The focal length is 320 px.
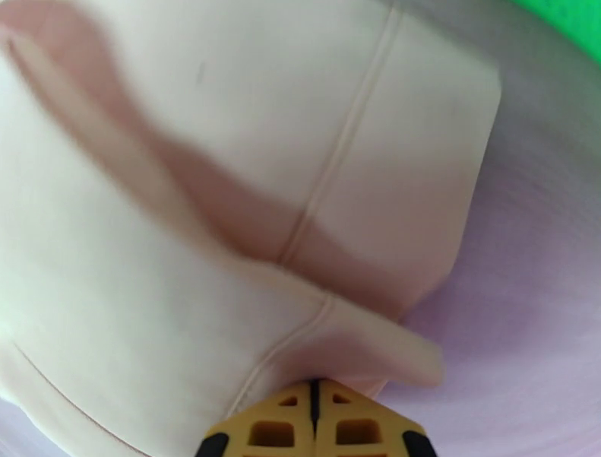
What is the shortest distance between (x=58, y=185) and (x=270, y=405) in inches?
3.87

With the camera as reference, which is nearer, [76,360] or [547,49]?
[547,49]

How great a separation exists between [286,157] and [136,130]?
0.049 m

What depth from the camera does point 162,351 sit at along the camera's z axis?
0.296 ft

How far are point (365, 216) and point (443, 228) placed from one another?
0.024 meters

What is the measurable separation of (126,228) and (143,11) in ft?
0.249

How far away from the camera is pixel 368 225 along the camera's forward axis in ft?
0.287

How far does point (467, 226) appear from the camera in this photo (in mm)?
86

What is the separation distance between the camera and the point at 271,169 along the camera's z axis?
0.086 m

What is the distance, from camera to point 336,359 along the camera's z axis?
0.283 ft

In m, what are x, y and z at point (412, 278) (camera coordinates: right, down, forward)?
(0.033, 0.015, 0.089)

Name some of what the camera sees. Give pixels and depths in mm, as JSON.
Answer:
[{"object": "cloth", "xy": [187, 187], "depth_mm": 88}]

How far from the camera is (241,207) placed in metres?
0.088

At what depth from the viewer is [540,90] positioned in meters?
0.078

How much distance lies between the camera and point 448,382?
0.308 ft

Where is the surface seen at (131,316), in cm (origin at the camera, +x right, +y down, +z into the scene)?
(-5.5, 2.8, 9.0)
